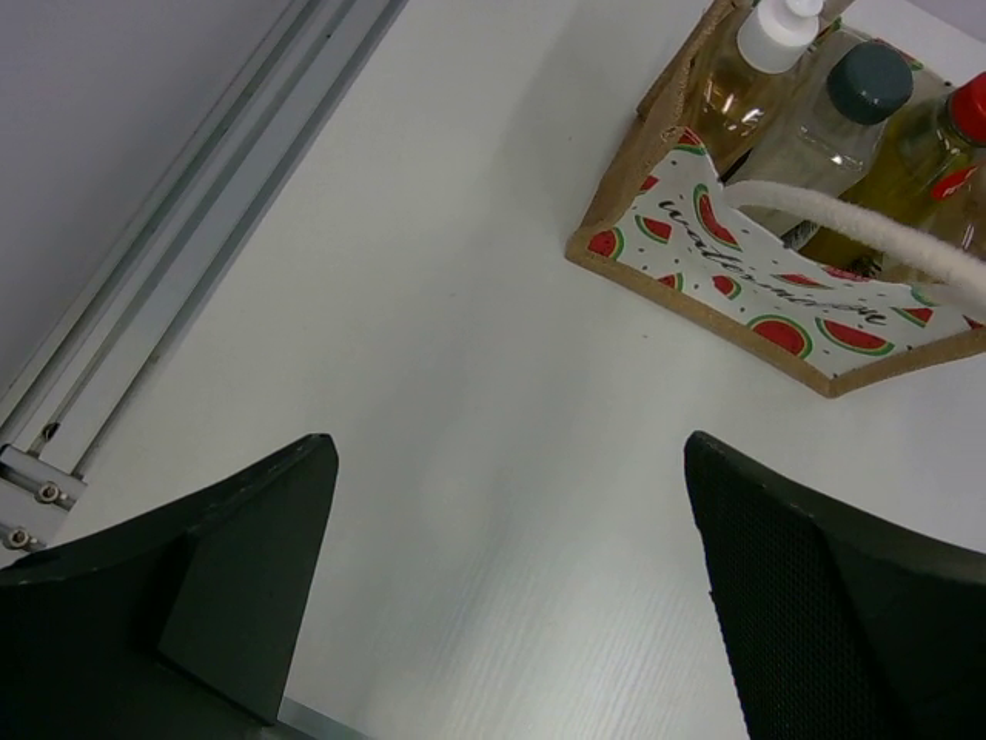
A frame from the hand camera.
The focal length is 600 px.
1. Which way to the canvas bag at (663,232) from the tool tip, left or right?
Right, that's it.
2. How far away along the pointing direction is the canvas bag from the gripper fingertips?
That'd be 0.235 m.
